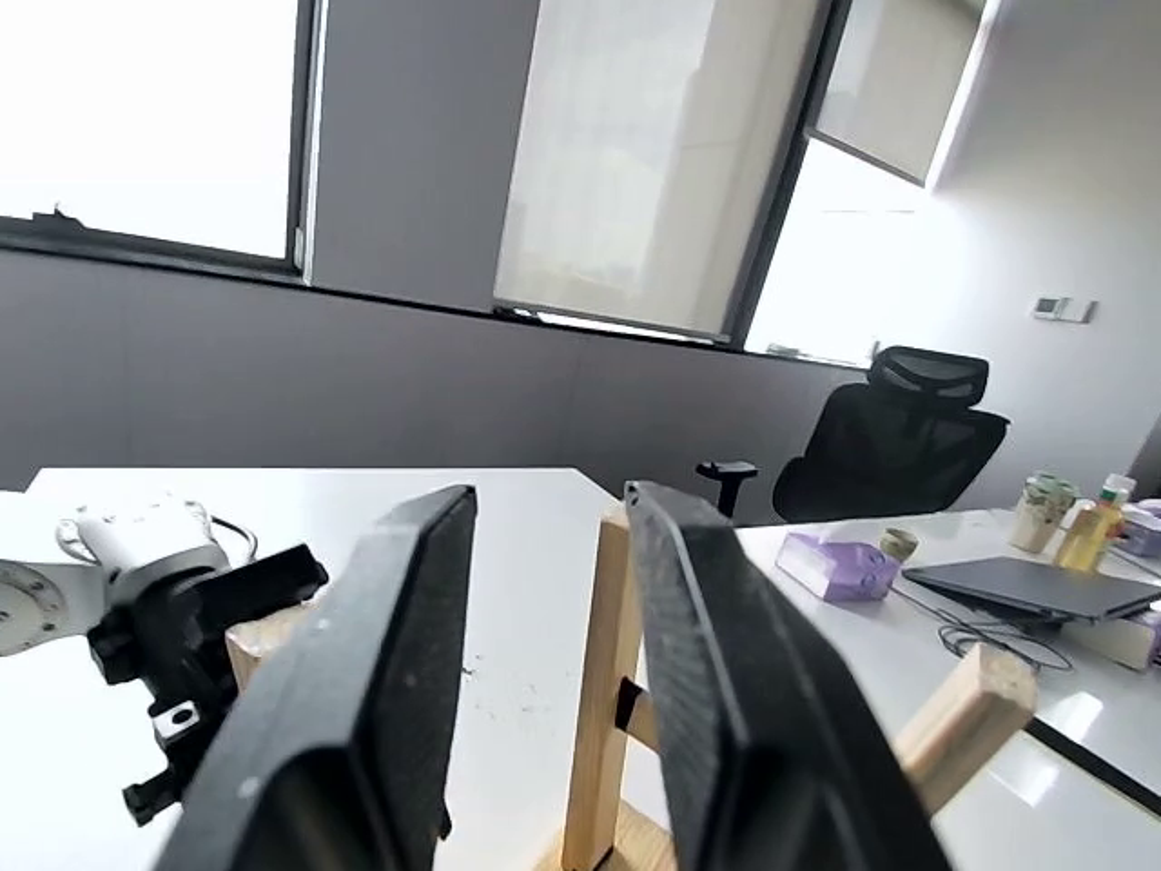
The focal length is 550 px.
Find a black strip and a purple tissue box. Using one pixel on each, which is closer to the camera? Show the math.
Black strip: pixel (1082, 757), depth ≈ 52.4 cm
Purple tissue box: pixel (837, 570), depth ≈ 73.1 cm
Comparison: 52.4 < 73.1
Closer: black strip
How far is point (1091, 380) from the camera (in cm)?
177.3
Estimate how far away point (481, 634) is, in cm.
53.4
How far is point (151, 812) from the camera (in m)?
0.246
